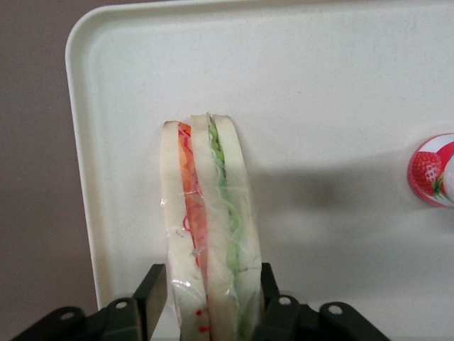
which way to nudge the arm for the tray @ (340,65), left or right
right
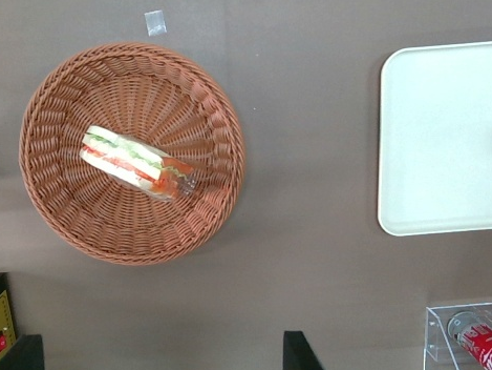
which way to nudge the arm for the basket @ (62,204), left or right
left
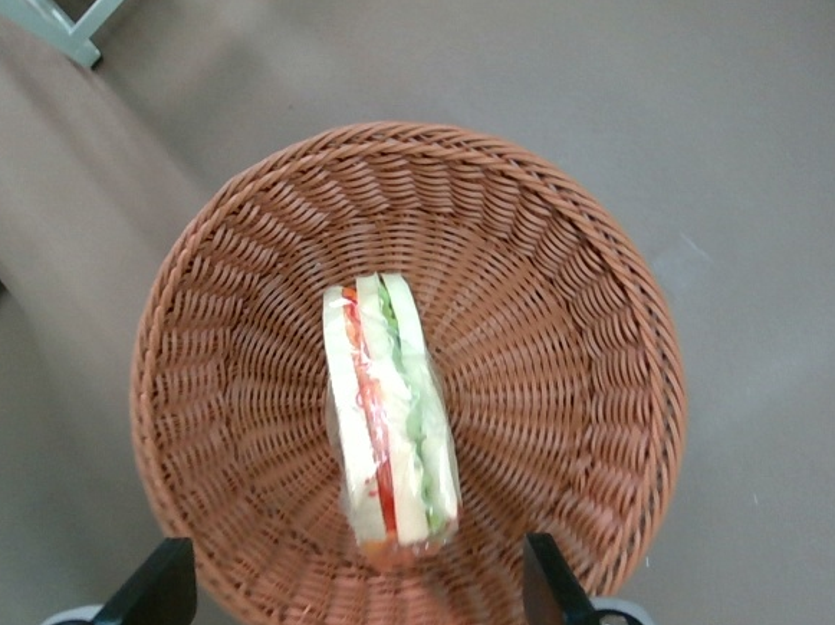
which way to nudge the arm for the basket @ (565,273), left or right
right
